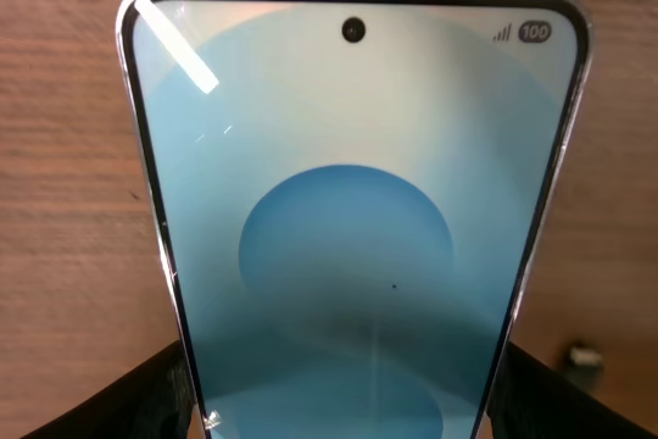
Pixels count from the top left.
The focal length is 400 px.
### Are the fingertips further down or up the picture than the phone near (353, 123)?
down

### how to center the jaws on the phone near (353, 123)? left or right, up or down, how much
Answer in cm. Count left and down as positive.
(-0.3, -5.8)

